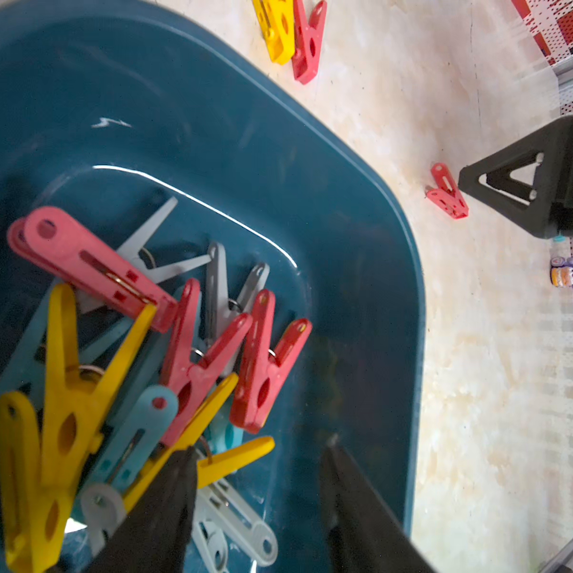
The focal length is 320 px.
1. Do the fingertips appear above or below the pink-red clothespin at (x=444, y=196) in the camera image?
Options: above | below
below
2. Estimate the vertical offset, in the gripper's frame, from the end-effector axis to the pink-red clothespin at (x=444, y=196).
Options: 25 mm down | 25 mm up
25 mm up
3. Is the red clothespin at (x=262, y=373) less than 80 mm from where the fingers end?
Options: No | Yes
Yes
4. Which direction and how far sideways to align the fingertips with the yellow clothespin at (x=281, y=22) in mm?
14 mm right
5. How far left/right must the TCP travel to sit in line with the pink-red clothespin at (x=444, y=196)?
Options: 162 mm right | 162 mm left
162 mm right
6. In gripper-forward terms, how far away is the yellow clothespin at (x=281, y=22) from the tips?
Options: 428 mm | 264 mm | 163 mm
163 mm
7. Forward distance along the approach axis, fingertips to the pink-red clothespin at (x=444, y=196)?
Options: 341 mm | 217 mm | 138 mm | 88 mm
217 mm
